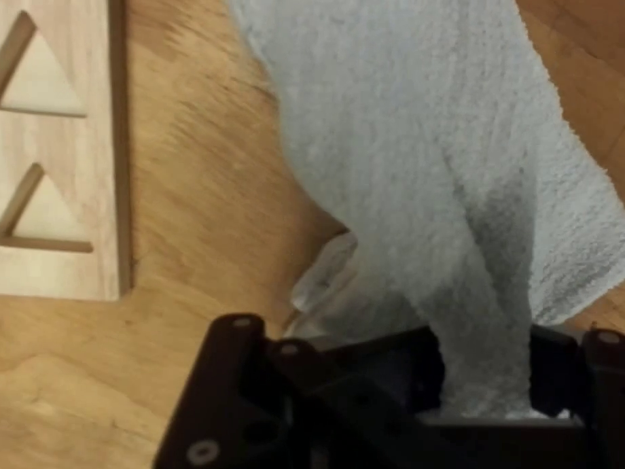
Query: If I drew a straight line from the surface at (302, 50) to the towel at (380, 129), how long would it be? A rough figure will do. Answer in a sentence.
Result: The segment joining the surface at (302, 50) and the towel at (380, 129) has a length of 4 centimeters.
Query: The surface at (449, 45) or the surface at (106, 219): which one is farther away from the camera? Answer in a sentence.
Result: Comparing how far the surface at (449, 45) and the surface at (106, 219) are from the camera, the farther is the surface at (106, 219).
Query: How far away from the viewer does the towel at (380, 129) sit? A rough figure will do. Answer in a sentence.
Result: The distance between the lens and the towel at (380, 129) is 16 centimeters.
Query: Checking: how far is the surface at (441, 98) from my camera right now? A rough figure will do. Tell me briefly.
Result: The surface at (441, 98) sits 15 centimeters from the camera.
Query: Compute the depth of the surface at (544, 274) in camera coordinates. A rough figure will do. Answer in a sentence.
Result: Seen from the camera, the surface at (544, 274) lies at a depth of 17 centimeters.
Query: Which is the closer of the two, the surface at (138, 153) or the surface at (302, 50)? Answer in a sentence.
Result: Of the surface at (302, 50) and the surface at (138, 153), the one nearer the lens is the surface at (302, 50).
